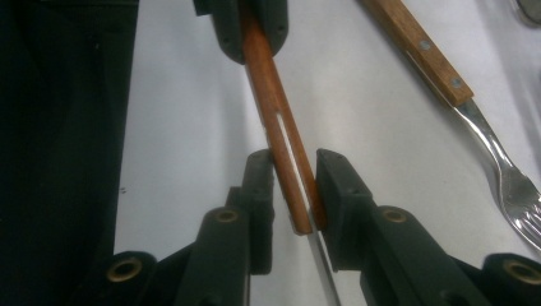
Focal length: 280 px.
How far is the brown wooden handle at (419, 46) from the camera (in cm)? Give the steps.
Real size ~ 1.4 cm
Edges: (408, 55), (429, 39)
Size in pixels = sqrt((429 - 408)**2 + (55 - 39)**2) = 26 px
Distance = focal length * real size / size in pixels = 280 * 1.4 / 26 = 15.1 cm
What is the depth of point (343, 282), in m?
0.127
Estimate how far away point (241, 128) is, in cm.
14.5
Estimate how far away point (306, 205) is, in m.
0.076
